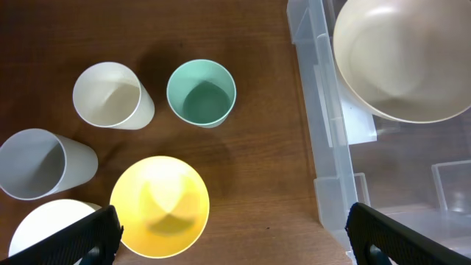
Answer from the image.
Q1. Follow the gripper's pointing line: does it get within 2.8 cm of the mint cup at (202, 92)?
A1. No.

Q2. Which is in closer range of the fingertips, the container at (398, 170) or the yellow bowl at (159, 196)?
A2. yellow bowl

Q3. How far should you strafe to line up with the white cup at (113, 104)? I need it in centimeters. Positive means right.
A3. -17.1

Q4. How far is the mint cup at (202, 92) beyond where the jaws currently end, along the gripper axis? I need it in centimeters.
A4. 26.9

Q5. How far is the white cup at (113, 104) beyond where the jaws currently end, along the gripper axis? I need it in centimeters.
A5. 24.5

